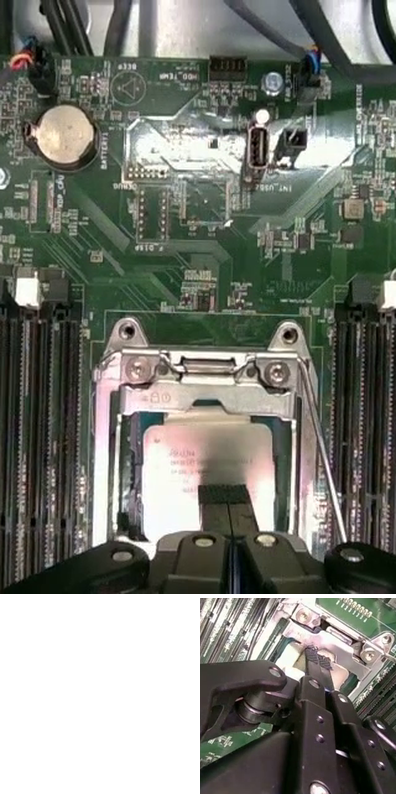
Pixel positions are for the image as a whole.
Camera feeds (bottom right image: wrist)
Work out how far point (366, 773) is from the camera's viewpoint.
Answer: 8.1 centimeters
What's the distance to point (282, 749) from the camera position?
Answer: 8.2 centimeters
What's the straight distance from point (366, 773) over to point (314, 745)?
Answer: 1.8 centimeters
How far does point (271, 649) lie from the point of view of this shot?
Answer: 15.9 centimeters
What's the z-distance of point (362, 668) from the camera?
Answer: 16.0 centimeters
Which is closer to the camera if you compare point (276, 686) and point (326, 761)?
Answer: point (326, 761)
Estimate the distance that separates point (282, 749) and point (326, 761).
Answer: 1.4 centimeters
